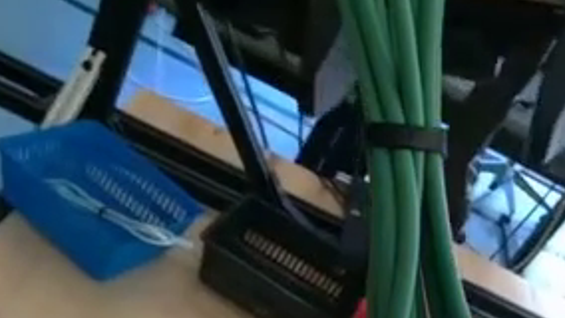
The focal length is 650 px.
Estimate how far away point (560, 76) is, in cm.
13.8
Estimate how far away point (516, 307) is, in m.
0.82
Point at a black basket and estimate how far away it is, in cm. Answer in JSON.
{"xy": [245, 239], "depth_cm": 67.4}
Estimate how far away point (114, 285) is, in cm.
55.7
